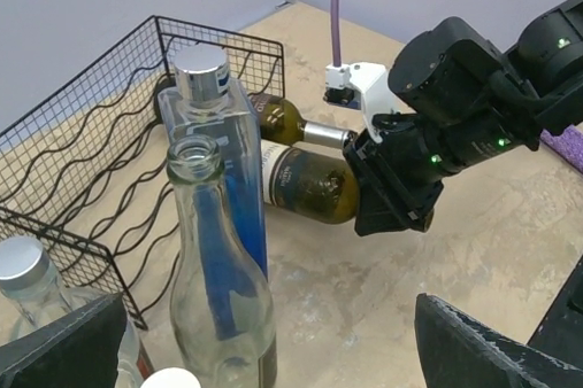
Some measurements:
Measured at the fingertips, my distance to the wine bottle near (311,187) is 39.3 centimeters.
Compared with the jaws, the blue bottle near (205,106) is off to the left.
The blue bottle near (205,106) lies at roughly 31.3 centimeters from the camera.
